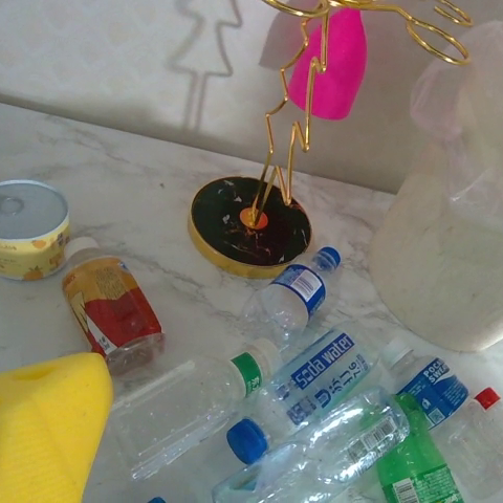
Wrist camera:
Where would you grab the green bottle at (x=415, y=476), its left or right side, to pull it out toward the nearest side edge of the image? right
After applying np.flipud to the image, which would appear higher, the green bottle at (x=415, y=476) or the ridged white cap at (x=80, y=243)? the green bottle
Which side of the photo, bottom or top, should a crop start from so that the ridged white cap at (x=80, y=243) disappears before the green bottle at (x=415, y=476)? top
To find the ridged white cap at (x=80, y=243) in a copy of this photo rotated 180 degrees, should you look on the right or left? right
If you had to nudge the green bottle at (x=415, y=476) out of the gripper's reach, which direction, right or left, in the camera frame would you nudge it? right
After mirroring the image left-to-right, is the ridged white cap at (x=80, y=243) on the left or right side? right
